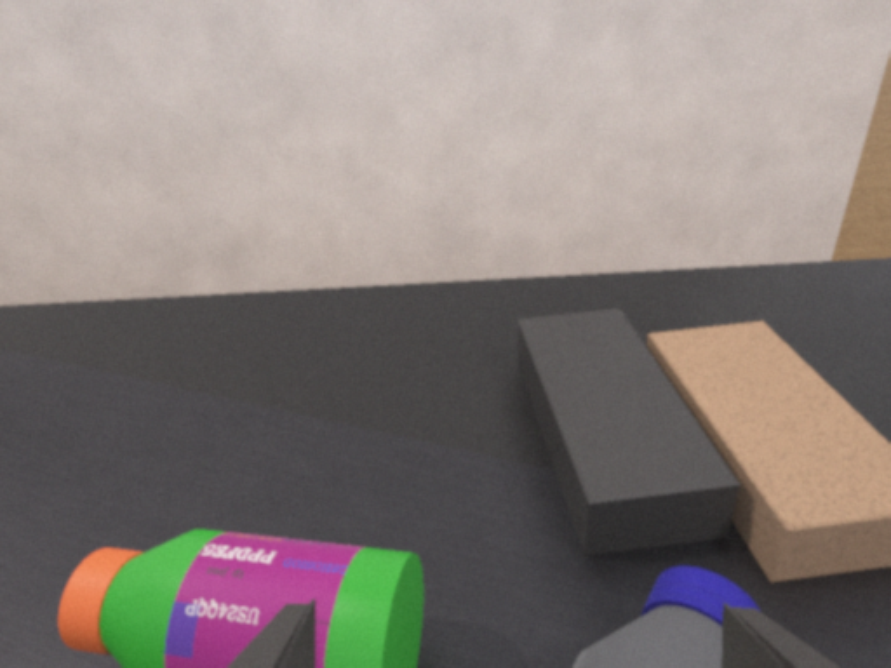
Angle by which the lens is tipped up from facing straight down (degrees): 58
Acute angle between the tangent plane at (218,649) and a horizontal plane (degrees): 51
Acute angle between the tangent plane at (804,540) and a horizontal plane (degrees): 90
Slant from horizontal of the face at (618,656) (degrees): 31
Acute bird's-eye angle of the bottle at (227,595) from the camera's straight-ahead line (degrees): 77
